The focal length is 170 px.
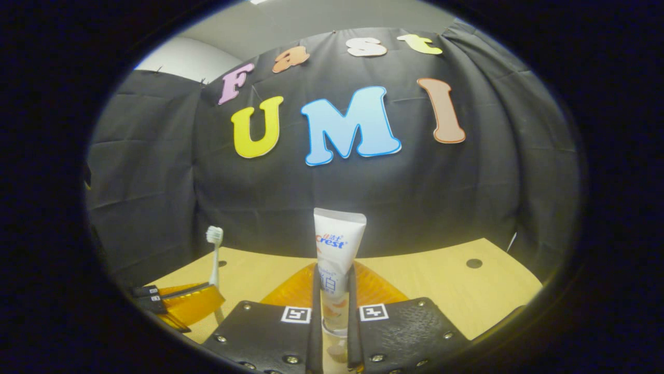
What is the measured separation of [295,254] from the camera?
647 millimetres

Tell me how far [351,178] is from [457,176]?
0.381 metres

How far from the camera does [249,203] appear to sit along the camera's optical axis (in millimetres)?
686

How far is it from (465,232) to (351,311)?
0.643 m

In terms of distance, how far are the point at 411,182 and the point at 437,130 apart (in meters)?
0.230

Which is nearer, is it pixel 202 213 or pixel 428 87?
pixel 428 87

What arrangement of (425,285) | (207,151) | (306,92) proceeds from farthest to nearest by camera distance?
(207,151), (306,92), (425,285)

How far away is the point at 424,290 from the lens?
0.273 metres

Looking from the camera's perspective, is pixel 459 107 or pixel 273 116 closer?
pixel 459 107

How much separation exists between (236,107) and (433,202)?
1.066 m

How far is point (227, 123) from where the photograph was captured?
0.706 metres

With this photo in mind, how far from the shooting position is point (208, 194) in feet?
2.494

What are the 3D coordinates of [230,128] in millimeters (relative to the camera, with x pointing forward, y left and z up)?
(700, 547, 387)

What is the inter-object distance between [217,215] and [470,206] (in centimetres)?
119.2

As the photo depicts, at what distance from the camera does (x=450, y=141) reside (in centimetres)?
43.8

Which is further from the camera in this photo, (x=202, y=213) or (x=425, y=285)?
(x=202, y=213)

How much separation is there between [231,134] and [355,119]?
63.1 centimetres

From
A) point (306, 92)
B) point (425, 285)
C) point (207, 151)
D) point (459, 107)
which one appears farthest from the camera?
point (207, 151)

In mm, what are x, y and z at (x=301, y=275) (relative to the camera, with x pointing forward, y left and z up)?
(113, 25, -74)

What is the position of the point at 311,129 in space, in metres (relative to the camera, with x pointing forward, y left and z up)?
(0.594, 0.082, 0.271)

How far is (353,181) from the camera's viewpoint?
0.555m

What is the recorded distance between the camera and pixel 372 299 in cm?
7.7

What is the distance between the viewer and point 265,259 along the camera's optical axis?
0.513 m
